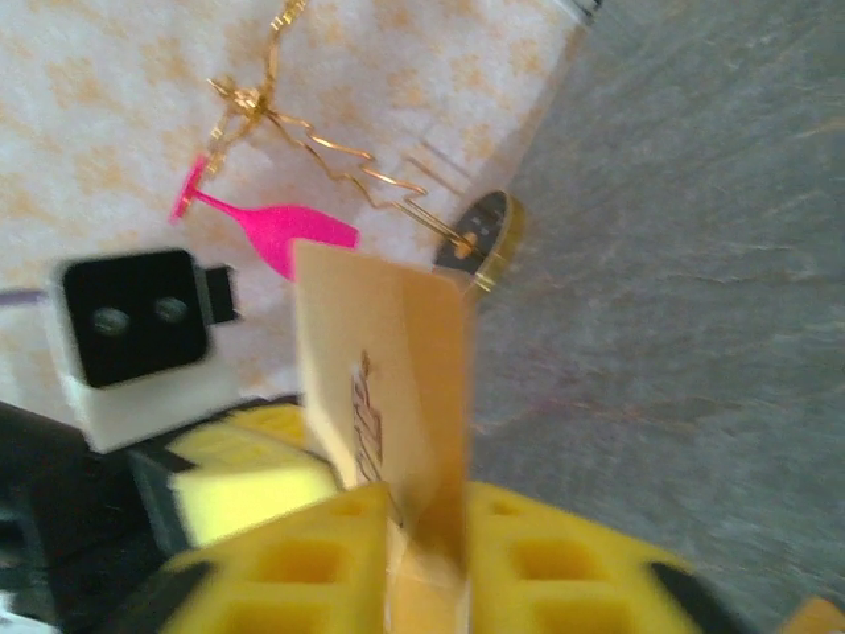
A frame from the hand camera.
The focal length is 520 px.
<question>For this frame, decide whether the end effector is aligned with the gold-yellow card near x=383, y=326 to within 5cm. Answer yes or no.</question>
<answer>yes</answer>
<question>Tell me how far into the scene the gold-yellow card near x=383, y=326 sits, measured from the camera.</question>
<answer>I'd estimate 8.9cm.</answer>
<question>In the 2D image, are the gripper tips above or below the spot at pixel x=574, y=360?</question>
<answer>The gripper tips appear below the spot at pixel x=574, y=360 in the 2D image.</answer>
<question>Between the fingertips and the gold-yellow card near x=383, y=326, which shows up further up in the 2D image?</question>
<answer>The gold-yellow card near x=383, y=326 is further up in the 2D image.</answer>
